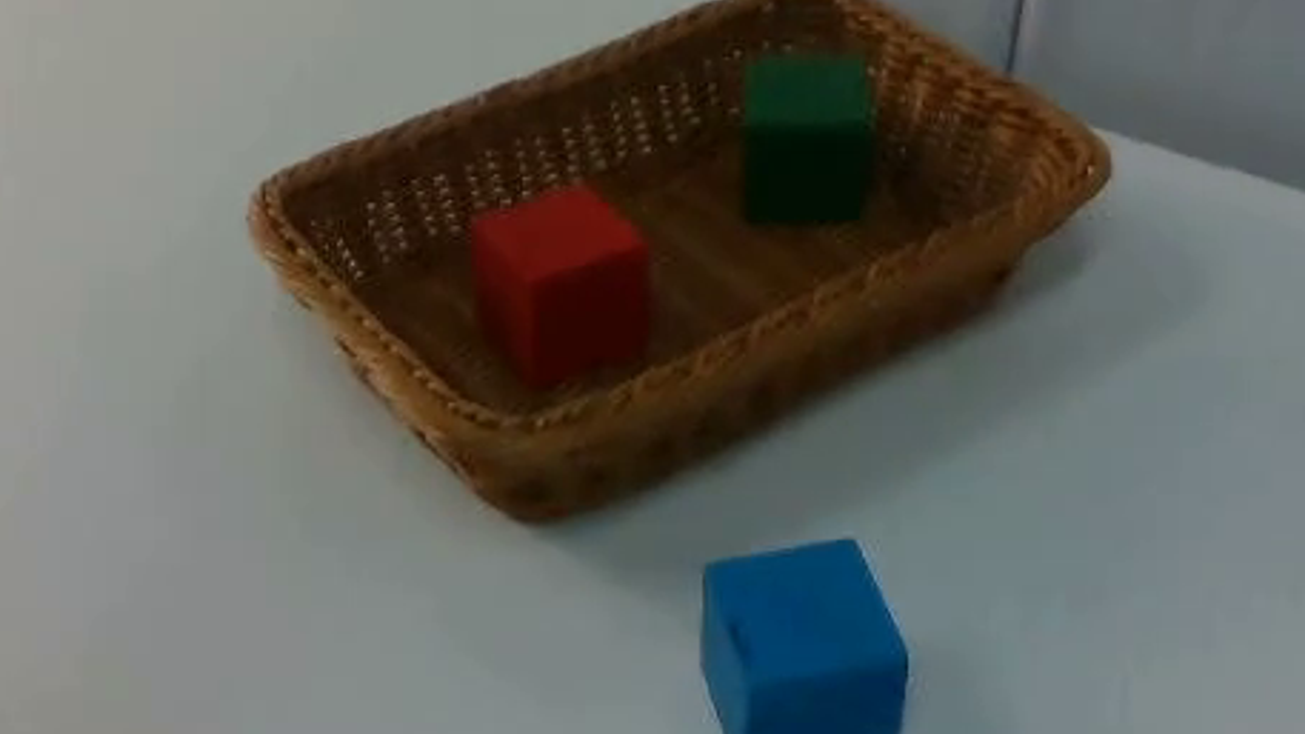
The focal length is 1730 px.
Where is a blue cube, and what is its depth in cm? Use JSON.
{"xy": [803, 658], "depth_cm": 49.7}
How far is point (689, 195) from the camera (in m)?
0.736
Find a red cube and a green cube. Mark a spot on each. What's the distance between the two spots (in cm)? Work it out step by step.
Red cube: at (558, 261), depth ≈ 61.6 cm
Green cube: at (809, 144), depth ≈ 68.7 cm
Offset across the image ≈ 11.2 cm
Depth offset = 68.7 − 61.6 = 7.1 cm
Total distance = √(offset across the image² + depth offset²) = √(11.2² + 7.1²) = 13.3 cm
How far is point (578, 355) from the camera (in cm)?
64.0
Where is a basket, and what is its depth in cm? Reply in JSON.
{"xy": [835, 304], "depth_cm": 59.2}
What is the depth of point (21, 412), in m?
0.662
